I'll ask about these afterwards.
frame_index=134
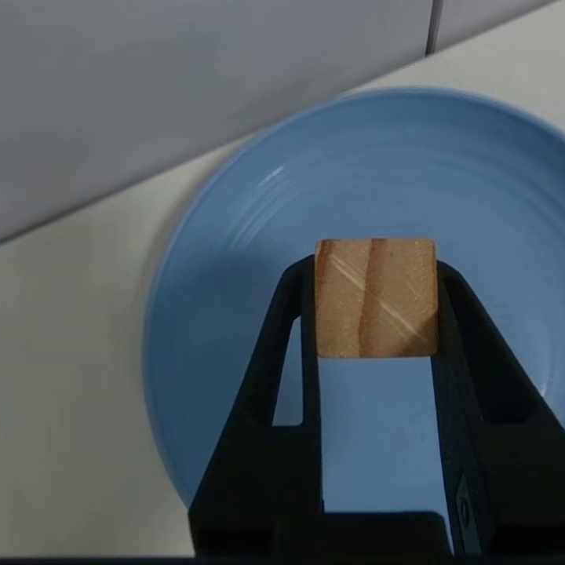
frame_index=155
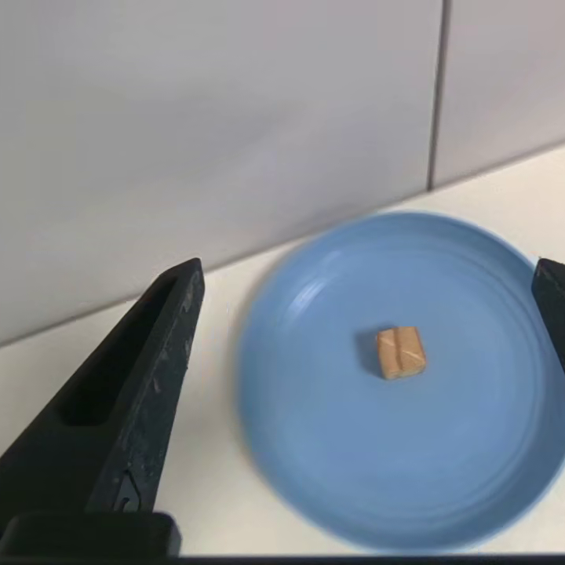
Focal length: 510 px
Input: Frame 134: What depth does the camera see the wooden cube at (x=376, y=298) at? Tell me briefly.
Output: Roughly 11.0 cm.
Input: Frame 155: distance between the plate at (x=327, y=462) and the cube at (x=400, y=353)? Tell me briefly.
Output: Approximately 8.0 cm.
